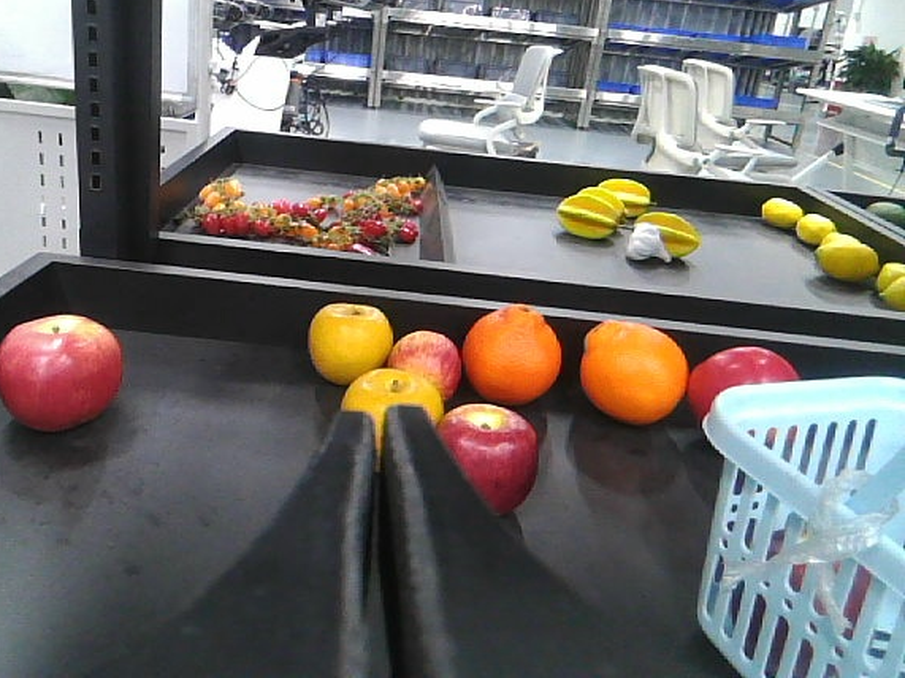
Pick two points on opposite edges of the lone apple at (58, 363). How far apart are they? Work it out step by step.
Real span ≈ 9.2 cm
Edge pixels: (58, 316), (58, 430)
Apparent span = 430 − 316 = 114 px
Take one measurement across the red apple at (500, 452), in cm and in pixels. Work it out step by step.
Real span ≈ 7.8 cm
Edge pixels: (464, 406), (530, 491)
Apparent span = √((530 − 464)² + (491 − 406)²) = 108 px
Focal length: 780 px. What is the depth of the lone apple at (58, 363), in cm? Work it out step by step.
Depth = focal length × real span / apparent span = 780 × 9.2 / 114 = 62.9 cm
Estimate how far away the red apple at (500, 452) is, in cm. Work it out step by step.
Depth = focal length × real span / apparent span = 780 × 7.8 / 108 = 56.3 cm
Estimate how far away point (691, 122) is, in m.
2.83
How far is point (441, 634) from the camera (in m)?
0.06
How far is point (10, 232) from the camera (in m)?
1.83
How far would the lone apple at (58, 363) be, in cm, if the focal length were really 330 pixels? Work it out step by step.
Depth = focal length × real span / apparent span = 330 × 9.2 / 114 = 26.6 cm
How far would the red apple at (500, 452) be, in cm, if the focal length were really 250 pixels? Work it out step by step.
Depth = focal length × real span / apparent span = 250 × 7.8 / 108 = 18.1 cm
